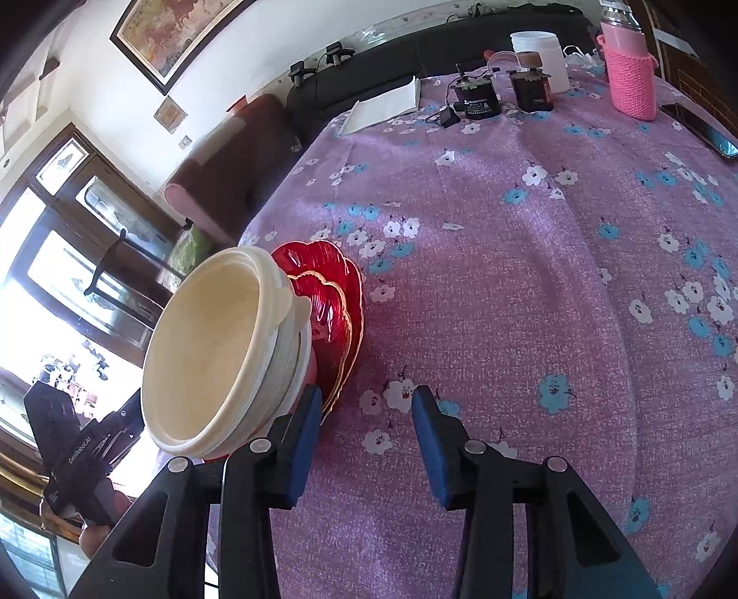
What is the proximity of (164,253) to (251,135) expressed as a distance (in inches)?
87.38

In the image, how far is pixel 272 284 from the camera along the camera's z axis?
0.473 feet

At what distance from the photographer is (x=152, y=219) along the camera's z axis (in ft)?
7.990

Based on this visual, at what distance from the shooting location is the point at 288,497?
62 mm

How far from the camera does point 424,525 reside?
128mm

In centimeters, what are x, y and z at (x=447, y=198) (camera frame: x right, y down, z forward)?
(8.2, -11.9, 25.4)

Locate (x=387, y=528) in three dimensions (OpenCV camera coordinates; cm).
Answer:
(1.3, 12.4, 13.3)

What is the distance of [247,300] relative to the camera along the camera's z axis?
0.204 meters

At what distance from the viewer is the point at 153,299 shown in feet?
4.047

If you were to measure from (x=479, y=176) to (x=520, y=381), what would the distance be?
0.208 m

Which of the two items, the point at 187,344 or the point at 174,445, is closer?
the point at 174,445

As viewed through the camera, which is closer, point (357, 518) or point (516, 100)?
point (357, 518)

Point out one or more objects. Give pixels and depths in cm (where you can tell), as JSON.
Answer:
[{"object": "pink bottle", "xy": [630, 79]}, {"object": "white cup", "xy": [540, 50]}, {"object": "phone", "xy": [700, 131]}, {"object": "purple flowered tablecloth", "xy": [531, 277], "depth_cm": 17.2}, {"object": "white paper", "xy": [383, 108], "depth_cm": 47.9}, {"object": "large cream bowl", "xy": [208, 349], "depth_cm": 21.1}]

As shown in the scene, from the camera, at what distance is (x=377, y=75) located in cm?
103.2

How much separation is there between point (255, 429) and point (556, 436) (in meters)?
0.163

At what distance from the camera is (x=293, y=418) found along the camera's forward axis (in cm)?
9.3

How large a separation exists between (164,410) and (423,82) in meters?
0.730
